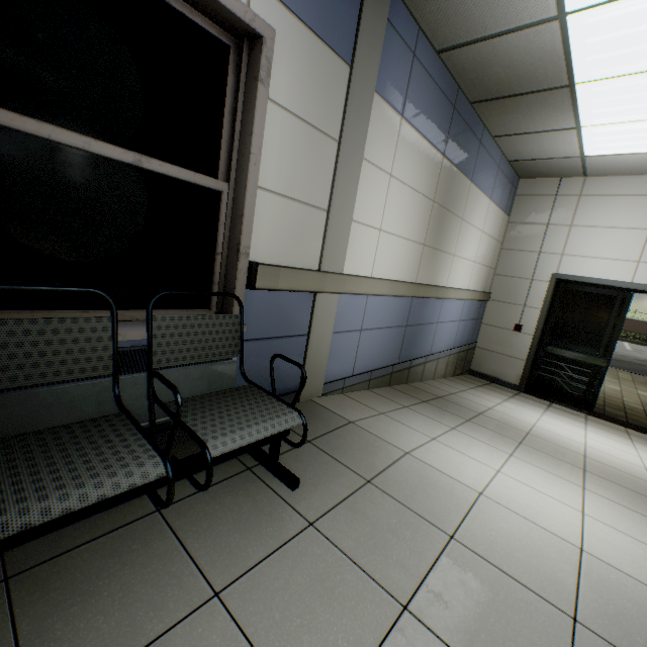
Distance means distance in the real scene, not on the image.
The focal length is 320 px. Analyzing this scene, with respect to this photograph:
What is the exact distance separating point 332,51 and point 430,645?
314 centimetres

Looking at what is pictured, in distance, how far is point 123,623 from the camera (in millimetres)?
1038

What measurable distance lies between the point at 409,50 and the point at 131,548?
3.87 m

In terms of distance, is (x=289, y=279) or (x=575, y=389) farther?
(x=575, y=389)

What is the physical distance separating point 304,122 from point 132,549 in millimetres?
2479

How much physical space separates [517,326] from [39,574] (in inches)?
271

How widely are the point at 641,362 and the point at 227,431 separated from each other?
16.8 metres

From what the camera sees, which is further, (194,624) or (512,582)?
(512,582)

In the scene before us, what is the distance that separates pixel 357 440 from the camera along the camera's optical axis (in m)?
2.36

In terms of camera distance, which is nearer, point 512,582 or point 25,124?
point 25,124

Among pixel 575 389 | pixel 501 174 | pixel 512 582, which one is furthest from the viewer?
pixel 575 389

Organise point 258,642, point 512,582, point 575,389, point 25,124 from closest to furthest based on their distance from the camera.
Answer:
point 258,642
point 25,124
point 512,582
point 575,389

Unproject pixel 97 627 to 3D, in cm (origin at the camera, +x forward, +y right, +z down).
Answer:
(102, -71, 95)

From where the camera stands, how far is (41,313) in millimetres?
1472

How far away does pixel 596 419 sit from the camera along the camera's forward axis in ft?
17.6

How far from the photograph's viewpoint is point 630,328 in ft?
91.7

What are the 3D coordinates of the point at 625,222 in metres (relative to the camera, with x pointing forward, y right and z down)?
(5.15, 4.81, -1.60)

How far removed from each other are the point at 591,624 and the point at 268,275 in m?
2.28

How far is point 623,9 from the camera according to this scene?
2.29 metres

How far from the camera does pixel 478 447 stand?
2754 mm

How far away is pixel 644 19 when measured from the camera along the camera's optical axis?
92.0 inches

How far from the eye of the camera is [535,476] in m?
2.44

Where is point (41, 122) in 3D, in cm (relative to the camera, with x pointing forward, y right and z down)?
(132, -115, -82)
